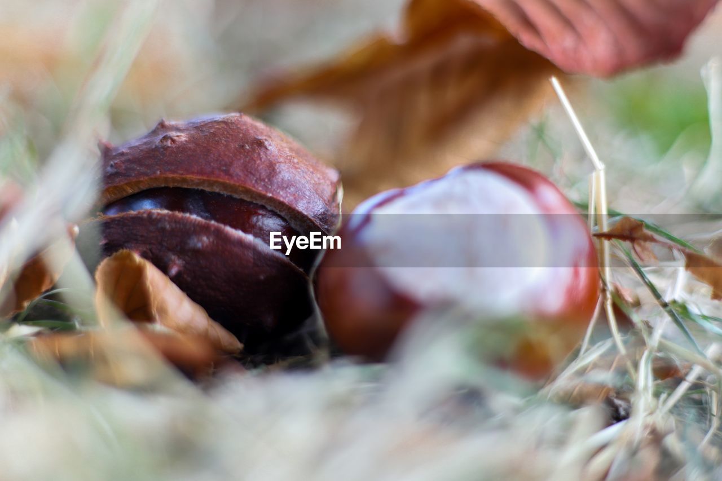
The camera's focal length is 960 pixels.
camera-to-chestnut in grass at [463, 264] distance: 0.117 m
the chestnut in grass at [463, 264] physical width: 0.034 m
